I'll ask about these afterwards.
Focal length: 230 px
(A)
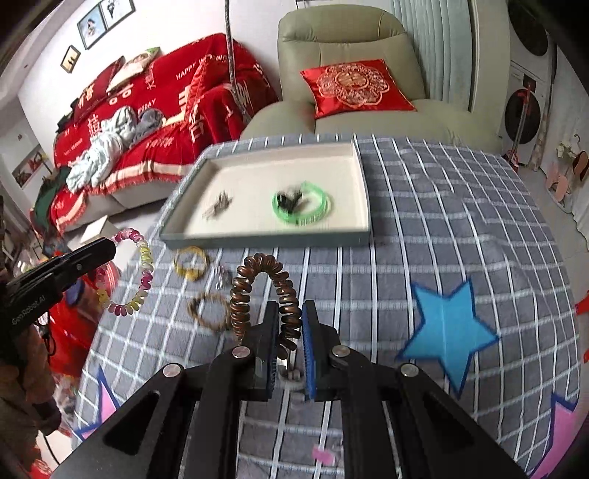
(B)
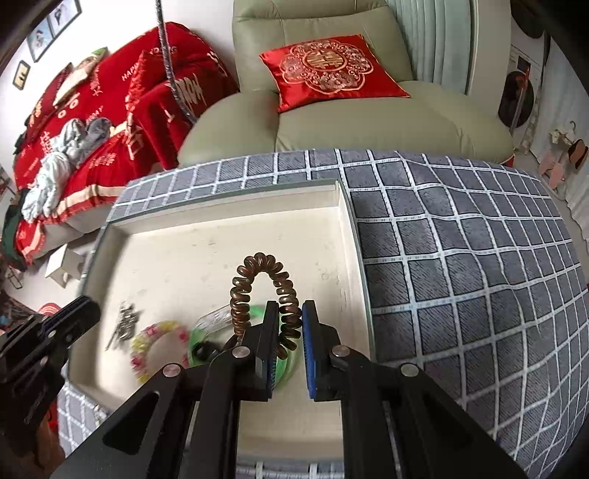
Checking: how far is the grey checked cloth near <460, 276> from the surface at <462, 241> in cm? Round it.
approximately 4 centimetres
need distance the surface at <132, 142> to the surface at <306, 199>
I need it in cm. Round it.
approximately 72 centimetres
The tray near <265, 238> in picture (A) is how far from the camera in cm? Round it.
approximately 27 centimetres
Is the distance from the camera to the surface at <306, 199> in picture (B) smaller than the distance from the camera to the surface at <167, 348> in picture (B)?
no
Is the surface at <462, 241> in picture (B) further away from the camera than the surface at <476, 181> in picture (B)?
no
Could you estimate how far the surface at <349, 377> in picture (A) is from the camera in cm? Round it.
approximately 6 centimetres
